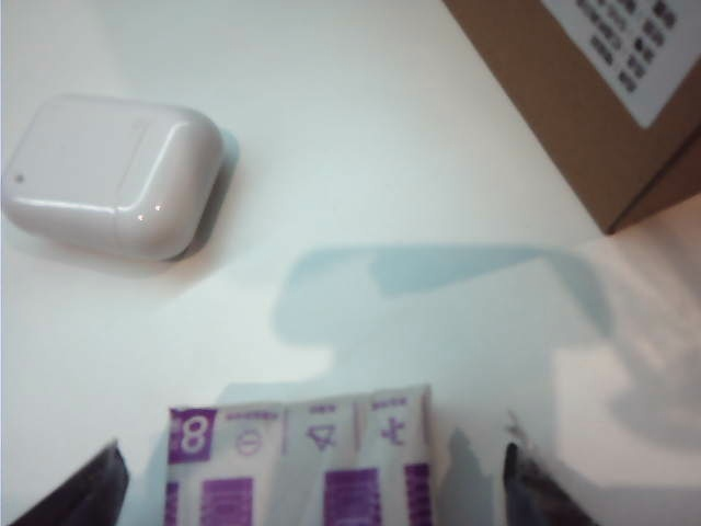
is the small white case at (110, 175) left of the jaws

Yes.

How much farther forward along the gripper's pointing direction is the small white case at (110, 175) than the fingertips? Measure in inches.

2.1

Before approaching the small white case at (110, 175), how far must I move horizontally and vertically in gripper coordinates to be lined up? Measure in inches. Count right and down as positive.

(-2.1, -1.5)

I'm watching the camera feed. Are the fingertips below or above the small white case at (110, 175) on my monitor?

Below.

